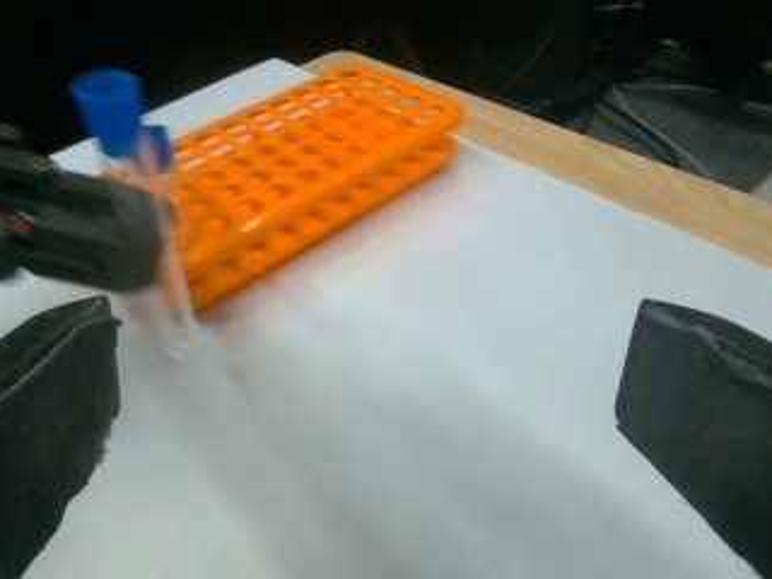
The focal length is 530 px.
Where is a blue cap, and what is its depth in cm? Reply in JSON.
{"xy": [104, 90], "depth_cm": 13.7}
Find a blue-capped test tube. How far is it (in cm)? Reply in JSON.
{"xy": [133, 145], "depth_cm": 14.4}
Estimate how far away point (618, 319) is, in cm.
28.6
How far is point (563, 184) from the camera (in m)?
0.372
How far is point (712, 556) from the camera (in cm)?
20.4
